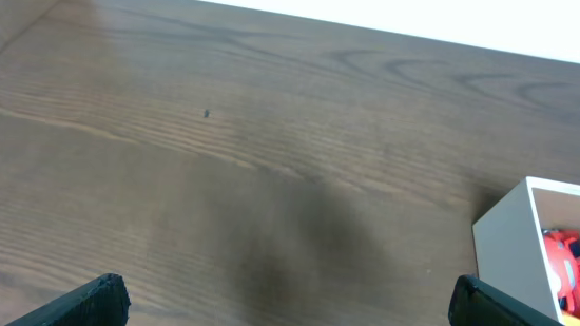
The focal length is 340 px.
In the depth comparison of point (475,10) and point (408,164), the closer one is point (408,164).
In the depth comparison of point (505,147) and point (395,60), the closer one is point (505,147).
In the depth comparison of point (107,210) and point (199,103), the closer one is point (107,210).
